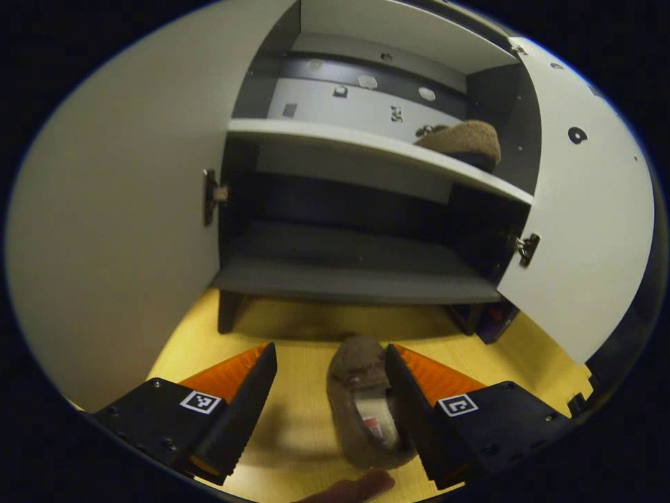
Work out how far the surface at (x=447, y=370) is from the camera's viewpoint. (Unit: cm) 10.3 centimeters
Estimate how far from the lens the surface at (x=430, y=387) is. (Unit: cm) 8.8 centimeters
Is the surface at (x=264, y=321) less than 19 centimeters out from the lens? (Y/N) N
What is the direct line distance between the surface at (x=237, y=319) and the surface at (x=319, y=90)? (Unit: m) 0.570 meters
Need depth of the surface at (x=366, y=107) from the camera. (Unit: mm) 422 millimeters
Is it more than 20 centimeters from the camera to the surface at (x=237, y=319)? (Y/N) Y
